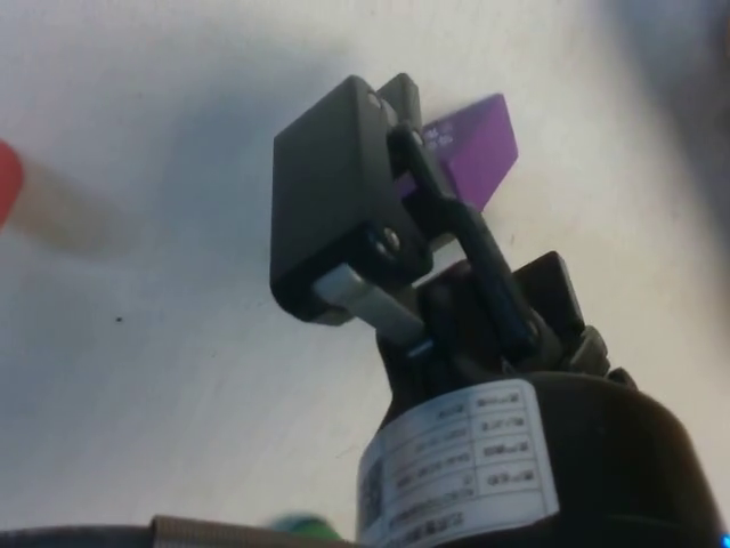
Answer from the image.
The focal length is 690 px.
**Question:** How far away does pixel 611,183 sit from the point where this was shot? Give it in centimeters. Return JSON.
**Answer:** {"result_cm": 29.0}

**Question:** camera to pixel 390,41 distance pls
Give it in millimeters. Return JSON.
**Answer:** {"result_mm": 240}

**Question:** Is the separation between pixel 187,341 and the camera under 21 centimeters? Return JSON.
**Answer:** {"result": false}

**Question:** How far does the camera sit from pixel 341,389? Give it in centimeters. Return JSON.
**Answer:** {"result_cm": 33.6}

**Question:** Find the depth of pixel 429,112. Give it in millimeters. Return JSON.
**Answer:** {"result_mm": 257}

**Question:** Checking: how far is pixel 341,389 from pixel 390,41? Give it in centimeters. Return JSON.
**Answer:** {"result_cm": 16.6}

